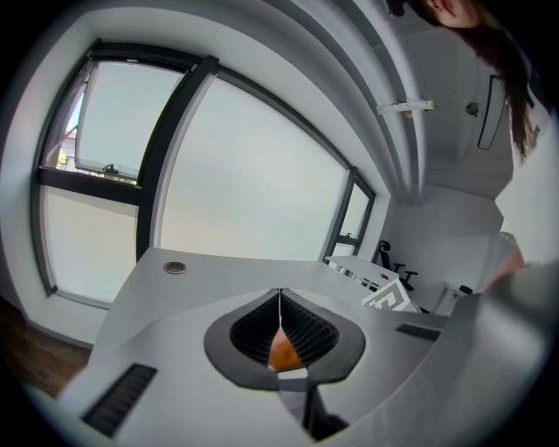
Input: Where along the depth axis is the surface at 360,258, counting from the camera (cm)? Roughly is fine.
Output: Approximately 133 cm.
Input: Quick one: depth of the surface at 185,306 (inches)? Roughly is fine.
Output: Maybe 8 in.
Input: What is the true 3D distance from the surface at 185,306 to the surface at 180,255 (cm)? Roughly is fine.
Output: Around 23 cm, point to point.
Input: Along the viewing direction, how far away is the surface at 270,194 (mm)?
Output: 950 mm.
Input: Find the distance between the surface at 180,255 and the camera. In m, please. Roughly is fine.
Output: It's 0.38 m away.
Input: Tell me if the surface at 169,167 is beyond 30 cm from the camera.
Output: yep
